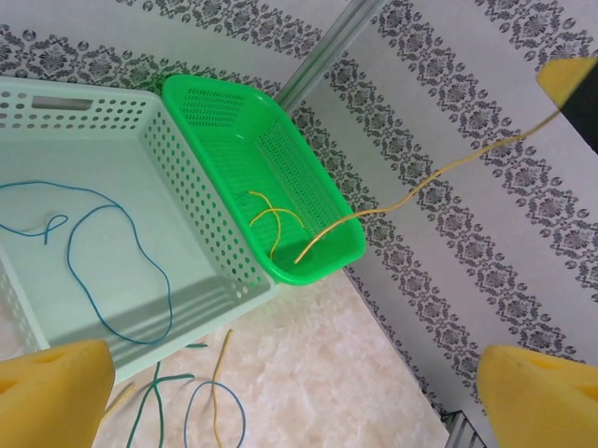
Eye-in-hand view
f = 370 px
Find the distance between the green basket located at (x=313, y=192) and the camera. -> 68.6 centimetres
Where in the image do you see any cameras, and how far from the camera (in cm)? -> not in this picture
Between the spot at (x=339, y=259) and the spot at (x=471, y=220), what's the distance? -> 26.0 centimetres
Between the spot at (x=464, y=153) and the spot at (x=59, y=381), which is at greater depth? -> the spot at (x=464, y=153)
